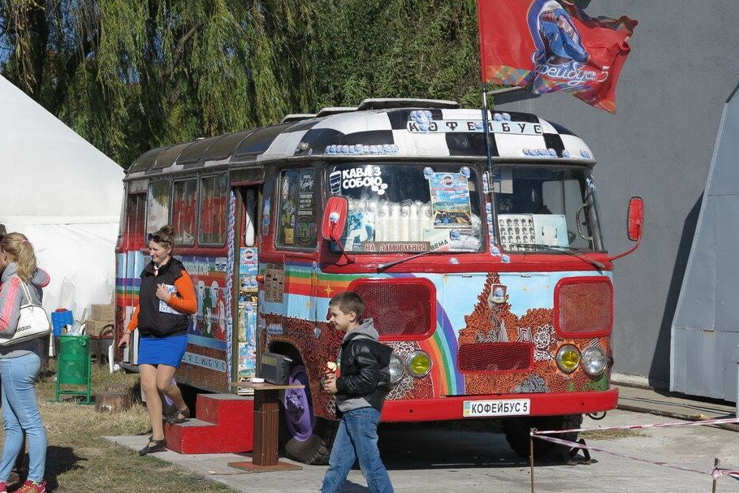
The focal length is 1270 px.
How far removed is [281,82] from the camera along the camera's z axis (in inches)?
948

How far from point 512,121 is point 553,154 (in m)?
0.45

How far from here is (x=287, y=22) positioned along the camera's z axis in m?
24.2

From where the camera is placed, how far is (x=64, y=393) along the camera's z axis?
1578cm

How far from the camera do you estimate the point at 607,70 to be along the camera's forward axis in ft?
38.8

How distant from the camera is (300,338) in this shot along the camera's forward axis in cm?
1067

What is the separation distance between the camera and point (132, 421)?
1355cm

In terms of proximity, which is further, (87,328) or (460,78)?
(460,78)

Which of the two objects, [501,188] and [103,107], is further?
[103,107]

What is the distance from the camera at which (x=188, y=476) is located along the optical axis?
10.0 m

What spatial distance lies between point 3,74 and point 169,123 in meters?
3.29

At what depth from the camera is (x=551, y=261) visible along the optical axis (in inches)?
410

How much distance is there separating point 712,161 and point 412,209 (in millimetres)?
6588

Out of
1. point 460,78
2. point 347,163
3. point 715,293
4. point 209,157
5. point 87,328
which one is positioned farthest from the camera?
point 460,78

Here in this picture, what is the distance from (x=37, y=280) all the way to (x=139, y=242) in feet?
19.8

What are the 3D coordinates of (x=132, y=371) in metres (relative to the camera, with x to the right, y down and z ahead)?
(-2.81, 1.48, 15.09)

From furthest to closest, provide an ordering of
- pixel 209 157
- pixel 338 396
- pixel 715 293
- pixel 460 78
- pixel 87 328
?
pixel 460 78
pixel 87 328
pixel 715 293
pixel 209 157
pixel 338 396

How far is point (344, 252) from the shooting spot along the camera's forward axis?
10.0 meters

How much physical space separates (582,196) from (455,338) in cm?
179

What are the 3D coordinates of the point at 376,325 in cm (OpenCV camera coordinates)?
(5, 62, 993)

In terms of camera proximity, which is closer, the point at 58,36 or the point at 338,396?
the point at 338,396

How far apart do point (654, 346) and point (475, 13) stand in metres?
12.3

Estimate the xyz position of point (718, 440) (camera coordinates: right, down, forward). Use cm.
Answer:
(346, 192, 1253)
